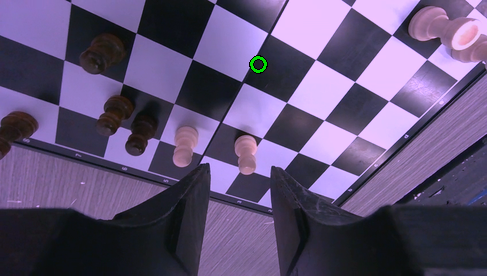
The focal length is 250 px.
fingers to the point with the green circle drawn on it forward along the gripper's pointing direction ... 4.5 centimetres
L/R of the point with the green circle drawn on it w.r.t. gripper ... right
